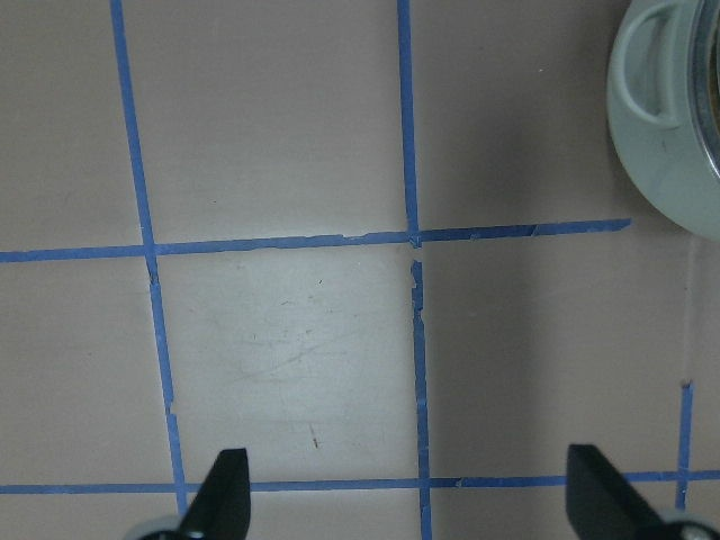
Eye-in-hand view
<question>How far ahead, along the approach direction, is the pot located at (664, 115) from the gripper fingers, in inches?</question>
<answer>About 6.7 inches, forward only.</answer>
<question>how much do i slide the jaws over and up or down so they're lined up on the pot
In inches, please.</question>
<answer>Adjust 6.8 inches to the right and 5.4 inches up.</answer>
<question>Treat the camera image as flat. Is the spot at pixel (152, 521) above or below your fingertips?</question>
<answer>In the camera image, the spot at pixel (152, 521) is below the fingertips.</answer>
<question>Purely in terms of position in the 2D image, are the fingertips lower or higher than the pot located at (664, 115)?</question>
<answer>In the 2D image, the fingertips appear lower than the pot located at (664, 115).</answer>
